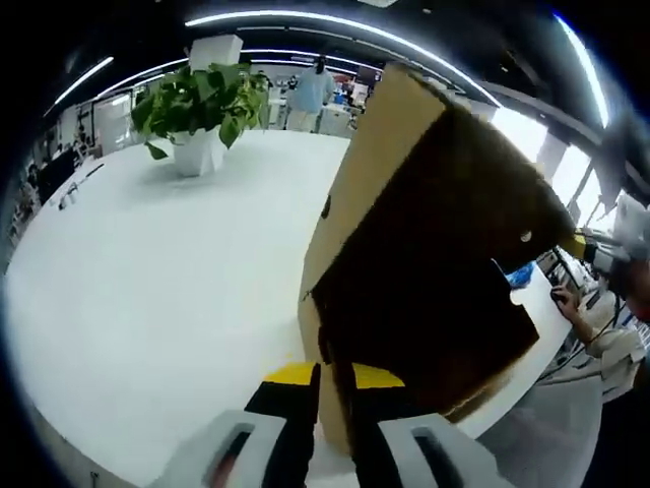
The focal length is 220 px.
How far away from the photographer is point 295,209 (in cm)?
39.1

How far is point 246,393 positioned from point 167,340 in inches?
4.35

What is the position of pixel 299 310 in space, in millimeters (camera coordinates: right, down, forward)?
(-39, 50, 230)

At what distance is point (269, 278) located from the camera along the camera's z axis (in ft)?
0.886

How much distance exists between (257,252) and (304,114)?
2.623 meters

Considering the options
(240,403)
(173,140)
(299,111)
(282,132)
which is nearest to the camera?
(240,403)

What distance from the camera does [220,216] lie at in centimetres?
33.4

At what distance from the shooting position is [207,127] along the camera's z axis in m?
0.331

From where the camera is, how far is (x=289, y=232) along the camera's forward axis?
0.342 meters

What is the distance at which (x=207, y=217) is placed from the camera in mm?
326

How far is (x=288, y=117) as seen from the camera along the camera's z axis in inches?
85.63

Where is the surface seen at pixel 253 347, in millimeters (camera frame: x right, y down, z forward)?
(-86, 87, 203)

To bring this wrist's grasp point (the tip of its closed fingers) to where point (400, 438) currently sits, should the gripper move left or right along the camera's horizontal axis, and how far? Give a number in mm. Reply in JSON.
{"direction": "right", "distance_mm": 23}

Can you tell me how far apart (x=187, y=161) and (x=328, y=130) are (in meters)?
2.655

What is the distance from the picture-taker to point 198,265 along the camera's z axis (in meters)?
0.254

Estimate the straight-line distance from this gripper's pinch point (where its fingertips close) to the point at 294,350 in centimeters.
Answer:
10.5

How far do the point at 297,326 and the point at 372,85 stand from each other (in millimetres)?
3237

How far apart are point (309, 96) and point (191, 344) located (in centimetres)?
272.0

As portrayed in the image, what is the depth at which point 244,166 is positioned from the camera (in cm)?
49.1

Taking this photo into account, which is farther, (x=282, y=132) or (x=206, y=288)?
(x=282, y=132)

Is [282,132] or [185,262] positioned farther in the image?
[282,132]

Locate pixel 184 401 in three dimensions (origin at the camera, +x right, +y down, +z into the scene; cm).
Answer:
(-14.8, 13.4, 13.9)

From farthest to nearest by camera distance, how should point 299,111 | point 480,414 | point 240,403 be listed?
point 299,111, point 480,414, point 240,403

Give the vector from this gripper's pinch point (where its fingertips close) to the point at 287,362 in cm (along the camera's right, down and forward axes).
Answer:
(-4.5, 5.0, 7.7)

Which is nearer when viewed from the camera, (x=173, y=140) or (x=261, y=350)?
(x=261, y=350)

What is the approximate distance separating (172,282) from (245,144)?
0.605 metres

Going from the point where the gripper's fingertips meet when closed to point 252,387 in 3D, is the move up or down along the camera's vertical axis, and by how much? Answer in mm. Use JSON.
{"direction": "down", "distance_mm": 69}
